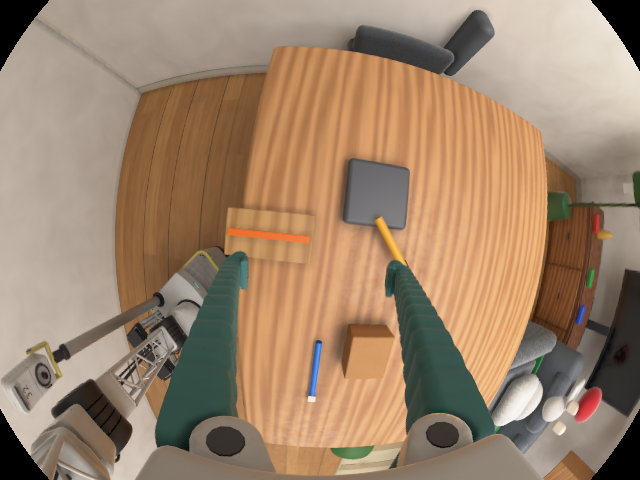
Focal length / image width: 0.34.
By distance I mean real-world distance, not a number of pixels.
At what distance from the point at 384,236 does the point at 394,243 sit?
0.114ft

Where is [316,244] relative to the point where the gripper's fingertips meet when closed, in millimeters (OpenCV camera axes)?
(-7, -33, 324)

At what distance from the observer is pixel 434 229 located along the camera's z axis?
63.0 centimetres

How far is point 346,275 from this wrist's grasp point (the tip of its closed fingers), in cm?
34.9

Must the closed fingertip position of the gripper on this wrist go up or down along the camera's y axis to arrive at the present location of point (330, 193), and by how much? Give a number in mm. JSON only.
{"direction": "up", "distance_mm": 178}

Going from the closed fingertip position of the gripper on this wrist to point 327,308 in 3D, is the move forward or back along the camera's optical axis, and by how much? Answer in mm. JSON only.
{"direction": "forward", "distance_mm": 341}

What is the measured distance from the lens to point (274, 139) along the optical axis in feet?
1.95

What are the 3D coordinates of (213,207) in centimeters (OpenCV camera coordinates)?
(-71.2, -21.7, 132.8)

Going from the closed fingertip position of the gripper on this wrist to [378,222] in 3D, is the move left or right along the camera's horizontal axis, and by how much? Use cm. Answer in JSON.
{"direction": "right", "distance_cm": 16.1}

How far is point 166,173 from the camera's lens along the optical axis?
4.242 feet

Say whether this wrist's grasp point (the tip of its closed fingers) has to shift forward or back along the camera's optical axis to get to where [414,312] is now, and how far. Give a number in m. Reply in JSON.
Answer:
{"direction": "back", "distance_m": 0.170}

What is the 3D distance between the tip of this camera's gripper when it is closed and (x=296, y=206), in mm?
349

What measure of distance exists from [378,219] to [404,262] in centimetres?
14.5

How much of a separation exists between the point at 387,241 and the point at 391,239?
1.3 cm

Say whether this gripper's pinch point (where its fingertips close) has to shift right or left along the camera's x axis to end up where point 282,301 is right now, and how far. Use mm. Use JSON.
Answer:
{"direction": "left", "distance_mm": 110}

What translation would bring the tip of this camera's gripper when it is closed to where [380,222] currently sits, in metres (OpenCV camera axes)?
(0.167, -0.093, 0.272)

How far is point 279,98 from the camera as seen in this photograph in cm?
58.2

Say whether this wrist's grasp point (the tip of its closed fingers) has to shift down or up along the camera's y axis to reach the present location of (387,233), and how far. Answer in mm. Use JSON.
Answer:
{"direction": "up", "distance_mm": 63}

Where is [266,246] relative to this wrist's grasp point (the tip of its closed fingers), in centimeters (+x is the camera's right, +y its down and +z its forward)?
(-14.9, -2.7, 30.7)

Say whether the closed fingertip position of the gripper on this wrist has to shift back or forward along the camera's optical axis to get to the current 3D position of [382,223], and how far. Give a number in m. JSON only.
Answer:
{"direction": "forward", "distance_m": 0.272}
